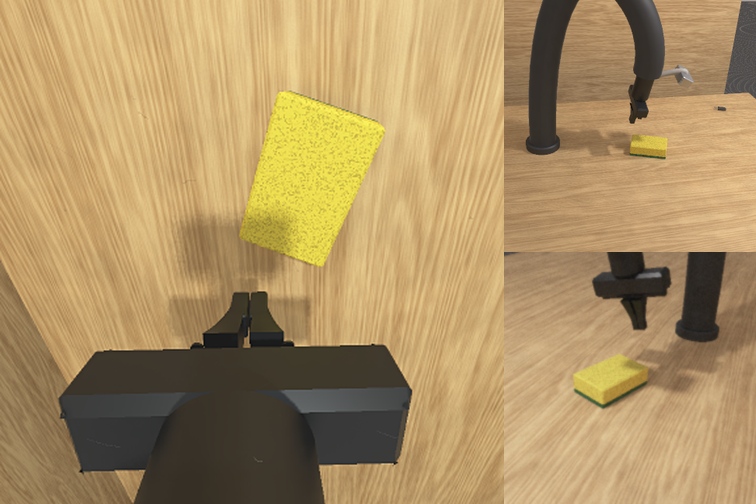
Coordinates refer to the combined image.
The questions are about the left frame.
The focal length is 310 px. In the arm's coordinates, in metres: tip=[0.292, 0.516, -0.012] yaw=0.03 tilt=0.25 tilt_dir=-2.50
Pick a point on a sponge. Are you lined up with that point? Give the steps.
Sponge: pixel (307, 176)
Where the gripper would land: (277, 236)
Gap right in the picture: about 0.025 m
Gap up in the picture: about 0.057 m
Picture right, in the arm's axes = (cos(yaw), sin(yaw)) = (cos(0.03), sin(0.03)) = (1.000, 0.030)
Picture up, in the arm's axes = (-sin(yaw), cos(yaw)) = (-0.030, 1.000)
Move = gap right * picture right + gap up * picture up = 0.025 * (1.000, 0.030) + 0.057 * (-0.030, 1.000) = (0.023, 0.058) m
Target = tip + move = (0.292, 0.516) + (0.023, 0.058) = (0.315, 0.574) m
Length of the move = sqrt(0.023^2 + 0.058^2) = 0.062 m
Lined up (within 0.02 m)? 0.062 >= 0.02, so no
